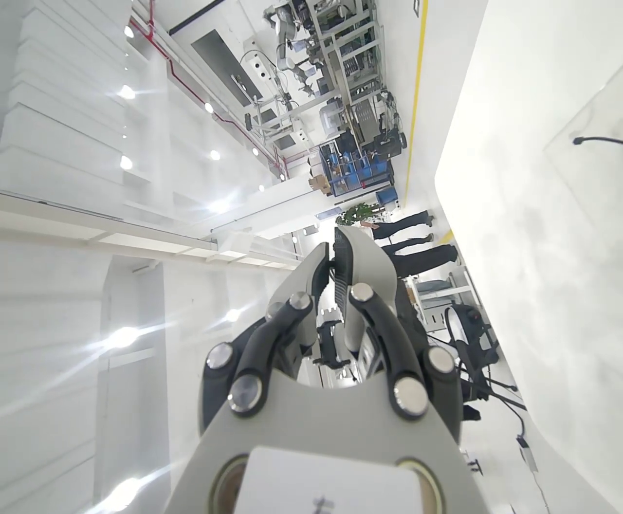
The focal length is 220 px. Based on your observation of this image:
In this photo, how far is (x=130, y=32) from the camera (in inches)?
157.05

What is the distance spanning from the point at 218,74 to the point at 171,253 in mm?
4479

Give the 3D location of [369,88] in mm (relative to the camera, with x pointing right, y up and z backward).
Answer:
(662, 2555, -3628)

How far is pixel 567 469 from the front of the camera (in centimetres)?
163.9

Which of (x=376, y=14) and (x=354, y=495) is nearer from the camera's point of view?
(x=354, y=495)

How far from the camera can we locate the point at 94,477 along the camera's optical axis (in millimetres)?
2910

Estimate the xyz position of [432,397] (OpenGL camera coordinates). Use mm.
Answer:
(29, -44, -61)

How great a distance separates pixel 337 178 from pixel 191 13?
4438mm

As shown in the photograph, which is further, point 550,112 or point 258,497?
point 550,112

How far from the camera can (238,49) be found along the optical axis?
16.090 feet

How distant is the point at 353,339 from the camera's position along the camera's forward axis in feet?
0.31

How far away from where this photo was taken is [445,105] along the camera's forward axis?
185.5 centimetres

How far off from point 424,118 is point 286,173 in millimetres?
5060

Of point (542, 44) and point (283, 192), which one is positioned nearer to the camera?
point (542, 44)

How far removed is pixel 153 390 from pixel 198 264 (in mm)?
2402

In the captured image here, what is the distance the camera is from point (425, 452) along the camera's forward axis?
0.163 feet

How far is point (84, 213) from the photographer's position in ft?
10.11

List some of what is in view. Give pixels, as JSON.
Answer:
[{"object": "black strand", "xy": [596, 139]}, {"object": "clear sheet", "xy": [598, 175]}]
